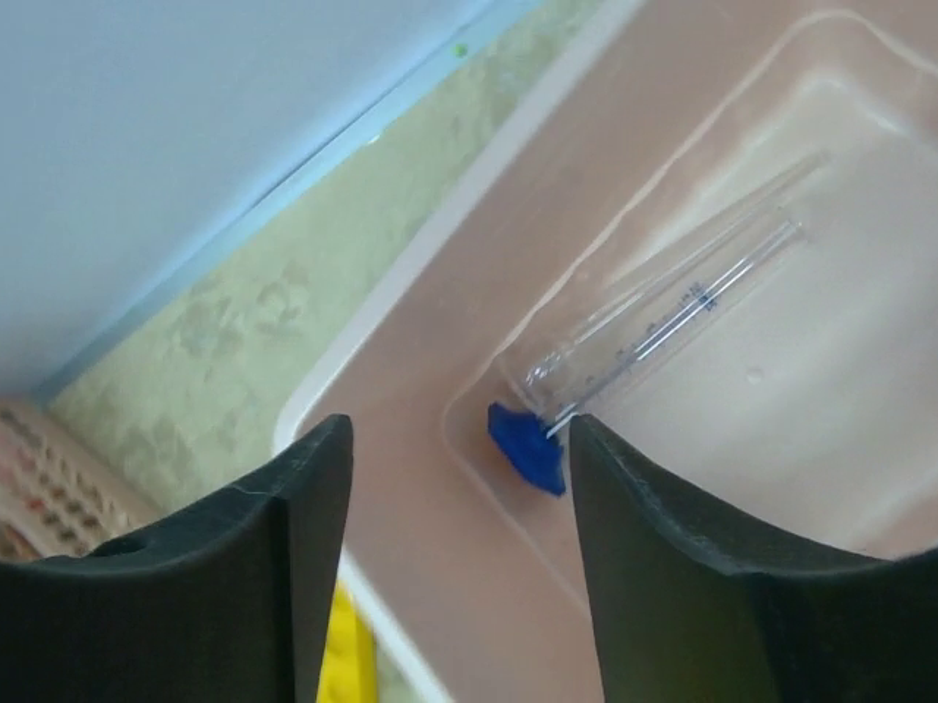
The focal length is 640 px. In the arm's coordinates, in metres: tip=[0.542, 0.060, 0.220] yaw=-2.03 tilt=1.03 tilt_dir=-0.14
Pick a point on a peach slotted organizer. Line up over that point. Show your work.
Peach slotted organizer: pixel (859, 403)
Where the gripper would land: (645, 408)
Error right in the picture ≈ 0.093 m
Error up in the picture ≈ 0.003 m
Picture right, in the arm's axes = (cos(yaw), sin(yaw)) = (cos(-2.03), sin(-2.03)) = (-0.443, -0.896)
Picture up, in the arm's axes = (-sin(yaw), cos(yaw)) = (0.896, -0.443)
Move = error right * picture right + error up * picture up = 0.093 * (-0.443, -0.896) + 0.003 * (0.896, -0.443) = (-0.039, -0.085) m
Goal = tip + move = (0.542, 0.060) + (-0.039, -0.085) = (0.503, -0.025) m
Length of the move = sqrt((-0.039)^2 + (-0.085)^2) = 0.094 m
Lined up already (within 0.02 m)? 0.094 >= 0.02, so no
